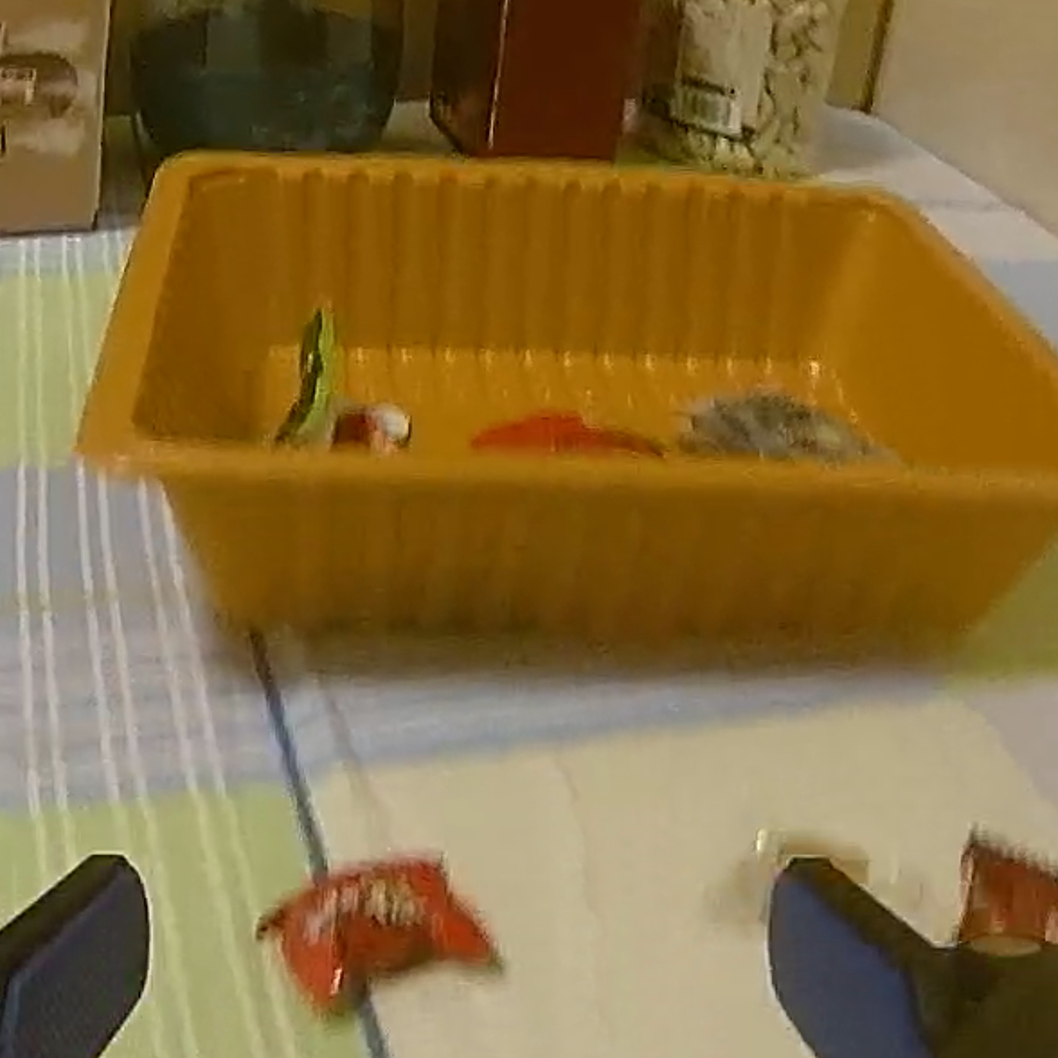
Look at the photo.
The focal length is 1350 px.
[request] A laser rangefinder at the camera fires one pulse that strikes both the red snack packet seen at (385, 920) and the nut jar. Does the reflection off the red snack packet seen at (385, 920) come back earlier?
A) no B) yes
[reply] B
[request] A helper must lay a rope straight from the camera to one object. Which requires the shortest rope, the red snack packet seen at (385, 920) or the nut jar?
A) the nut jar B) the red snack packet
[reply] B
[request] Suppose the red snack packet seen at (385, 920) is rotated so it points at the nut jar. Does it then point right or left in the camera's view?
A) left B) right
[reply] B
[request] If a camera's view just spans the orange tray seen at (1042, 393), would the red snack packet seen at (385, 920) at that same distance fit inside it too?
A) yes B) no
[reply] A
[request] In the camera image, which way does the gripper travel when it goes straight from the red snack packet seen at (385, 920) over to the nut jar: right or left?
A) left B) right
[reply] B
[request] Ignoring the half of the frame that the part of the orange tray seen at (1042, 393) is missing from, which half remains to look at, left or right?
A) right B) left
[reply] A
